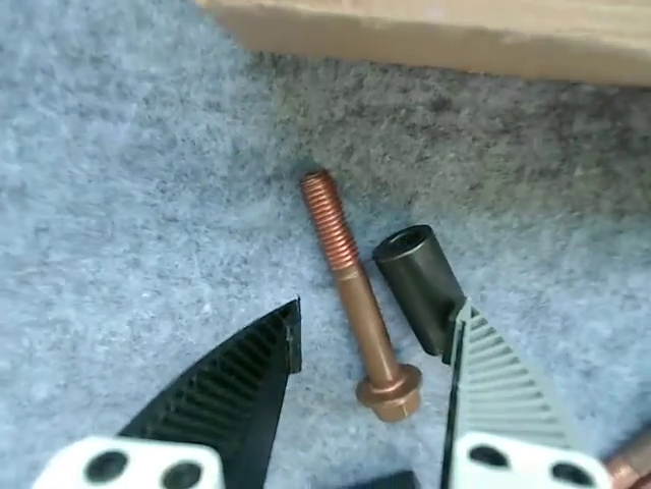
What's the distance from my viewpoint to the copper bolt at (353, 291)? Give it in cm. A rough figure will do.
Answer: 12 cm
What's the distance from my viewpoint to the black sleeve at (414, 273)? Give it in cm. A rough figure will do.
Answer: 12 cm
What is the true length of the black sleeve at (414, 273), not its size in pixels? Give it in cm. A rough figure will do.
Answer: 3 cm
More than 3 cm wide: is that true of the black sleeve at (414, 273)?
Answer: no
